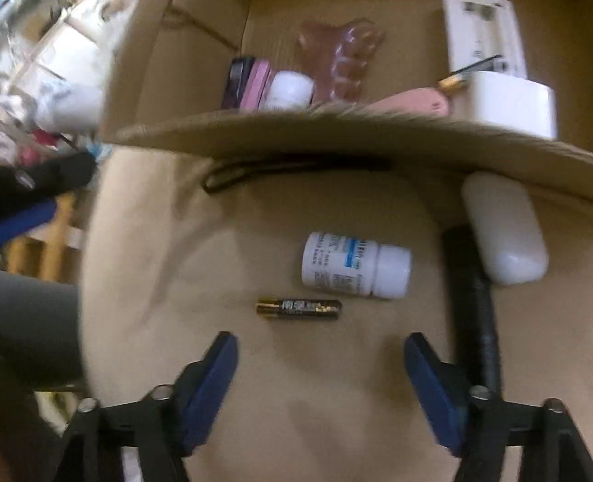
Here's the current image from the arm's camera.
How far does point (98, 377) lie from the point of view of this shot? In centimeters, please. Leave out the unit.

19.2

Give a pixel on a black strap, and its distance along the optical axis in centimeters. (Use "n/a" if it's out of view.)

(296, 166), 15.5 cm

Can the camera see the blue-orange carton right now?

No

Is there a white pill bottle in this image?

Yes

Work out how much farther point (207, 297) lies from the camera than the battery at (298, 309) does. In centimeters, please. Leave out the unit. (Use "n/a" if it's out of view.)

2.5

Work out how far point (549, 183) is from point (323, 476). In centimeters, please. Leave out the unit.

18.2

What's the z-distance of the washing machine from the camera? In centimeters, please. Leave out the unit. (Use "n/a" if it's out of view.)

n/a

